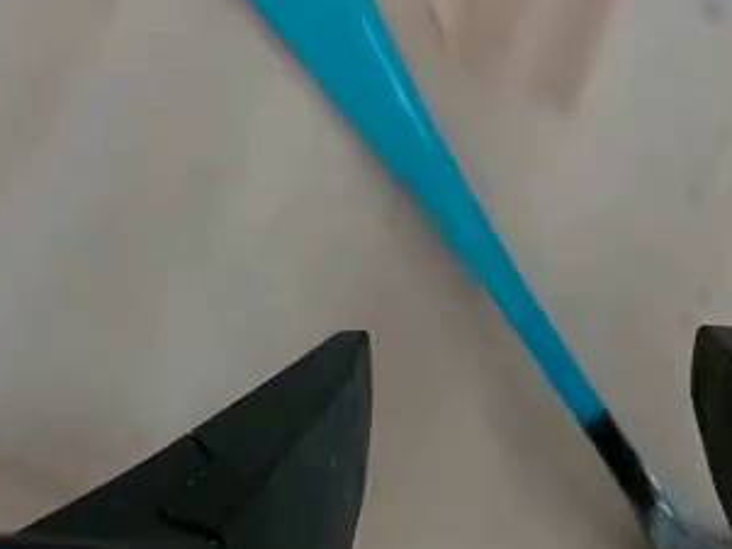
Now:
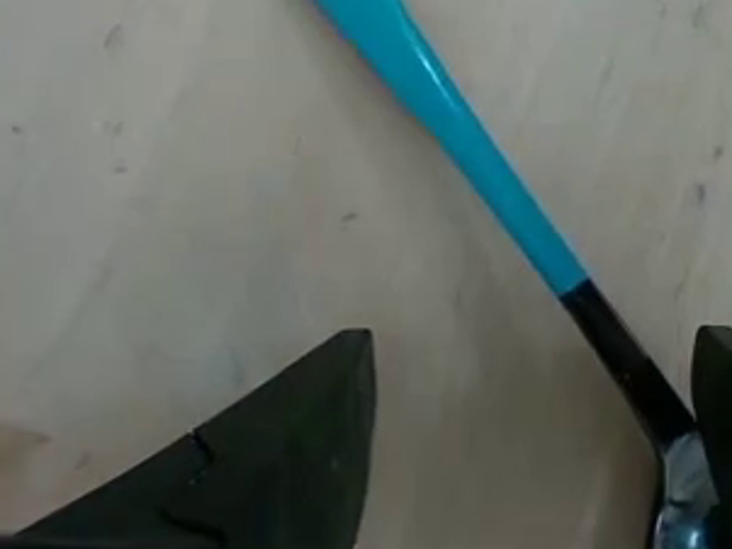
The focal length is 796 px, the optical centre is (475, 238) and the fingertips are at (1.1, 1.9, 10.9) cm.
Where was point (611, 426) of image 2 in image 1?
[609, 528]
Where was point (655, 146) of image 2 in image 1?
[654, 285]
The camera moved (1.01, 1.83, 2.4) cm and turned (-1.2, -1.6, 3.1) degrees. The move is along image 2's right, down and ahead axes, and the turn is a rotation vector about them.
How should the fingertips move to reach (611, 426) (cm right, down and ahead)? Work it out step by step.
Same point in image 1: (609, 528)
Lens distortion: small
Corrected for the turn = (609, 528) rotated by (1.2, 1.6, -3.1) degrees = (646, 503)
Parallax in y = 503 − 426 = 77 px
Pixels from centre = 503 − 238 = 265 px
Depth = (focal length × move down − pixels from centre × move ahead) ÷ parallax = (796 × 1.83 − 265 × 2.4) ÷ 77 = (1456.68 − 636) ÷ 77 = 820.68 ÷ 77 = 10.7 cm
Right of the camera = (x − centre x) × depth ÷ focal length = (611 − 475) × 10.7 ÷ 796 = 1.8 cm
Down from the camera = (y − centre y) × depth ÷ focal length = (426 − 238) × 10.7 ÷ 796 = 2.5 cm
From the fingertips = (right, down, depth) − fingertips = (1.8, 2.5, 10.7) − (1.1, 1.9, 10.9) = (0.7, 0.6, -0.2) cm
If I closed now, would that point be between the fingertips? yes
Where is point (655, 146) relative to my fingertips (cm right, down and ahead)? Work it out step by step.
Same point in image 1: (654, 285)
Lens distortion: small
Corrected for the turn = (654, 285) rotated by (1.2, 1.6, -3.1) degrees = (679, 258)
Parallax in y = 258 − 146 = 112 px
Pixels from centre = 258 − 238 = 20 px
Depth = (focal length × move down − pixels from centre × move ahead) ÷ parallax = (796 × 1.83 − 20 × 2.4) ÷ 112 = (1456.68 − 48) ÷ 112 = 1408.68 ÷ 112 = 12.6 cm
Right of the camera = (x − centre x) × depth ÷ focal length = (655 − 475) × 12.6 ÷ 796 = 2.8 cm
Down from the camera = (y − centre y) × depth ÷ focal length = (146 − 238) × 12.6 ÷ 796 = -1.5 cm
From the fingertips = (right, down, depth) − fingertips = (2.8, -1.5, 12.6) − (1.1, 1.9, 10.9) = (1.7, -3.4, 1.7) cm
If I closed now, would that point be between the fingertips? no
